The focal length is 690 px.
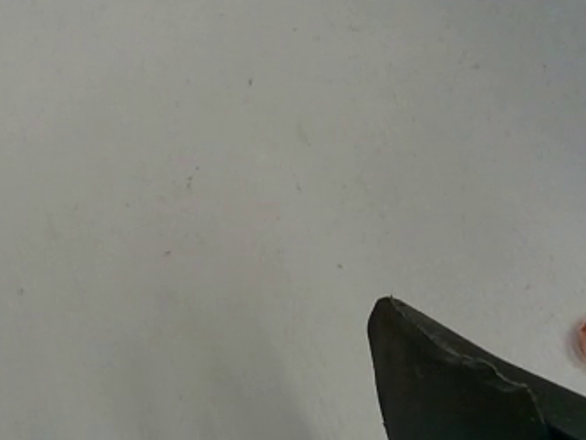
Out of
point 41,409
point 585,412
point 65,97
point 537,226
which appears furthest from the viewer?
point 65,97

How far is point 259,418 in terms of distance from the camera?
26.3 centimetres

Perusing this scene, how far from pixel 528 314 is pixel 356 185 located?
0.08 metres

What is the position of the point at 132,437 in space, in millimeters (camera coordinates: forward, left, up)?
(261, 62, -85)

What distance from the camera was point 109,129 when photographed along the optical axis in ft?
1.03

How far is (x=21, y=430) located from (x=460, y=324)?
0.18 meters

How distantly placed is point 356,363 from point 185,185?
0.10 meters

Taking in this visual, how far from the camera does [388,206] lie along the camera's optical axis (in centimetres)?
29.5

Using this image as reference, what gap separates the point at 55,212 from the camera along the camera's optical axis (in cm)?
29.8

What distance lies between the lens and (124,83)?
0.32 meters

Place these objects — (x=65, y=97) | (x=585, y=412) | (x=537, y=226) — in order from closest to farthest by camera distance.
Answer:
(x=585, y=412)
(x=537, y=226)
(x=65, y=97)

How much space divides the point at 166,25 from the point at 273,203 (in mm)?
109

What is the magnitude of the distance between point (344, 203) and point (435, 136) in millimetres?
50

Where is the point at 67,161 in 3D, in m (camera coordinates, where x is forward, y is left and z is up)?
(0.307, 0.103, 0.027)

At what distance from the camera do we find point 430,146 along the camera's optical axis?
304 millimetres

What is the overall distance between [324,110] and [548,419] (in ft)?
0.78

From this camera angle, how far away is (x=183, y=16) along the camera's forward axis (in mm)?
335

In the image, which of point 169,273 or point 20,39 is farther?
point 20,39

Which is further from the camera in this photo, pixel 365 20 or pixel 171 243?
pixel 365 20

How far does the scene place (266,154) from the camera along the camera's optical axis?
305 mm

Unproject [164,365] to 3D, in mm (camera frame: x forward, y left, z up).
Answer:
(272, 52, -58)

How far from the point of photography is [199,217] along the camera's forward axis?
0.967 ft
